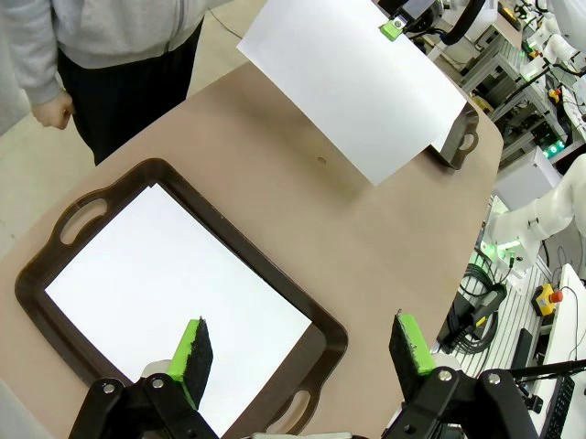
Along the camera's viewing axis, point 386,407 is 17.6 in out.
Measured in 3D, the distance from point 322,92 to point 386,407 is 18.6 in.
Judging by eye, point 71,420 is 11.8 in from the camera.
The real-world distance between point 542,194 and point 537,259 is approximately 47.0 in.
Seen from the camera, point 537,259 lies at a depth of 36.7 in.
Point 539,188 sits 69.3 in from the camera.
In the comparison between point 542,194 and point 312,106, the closer to the camera is point 312,106.
Point 322,92 lies at roughly 16.2 in from the camera.
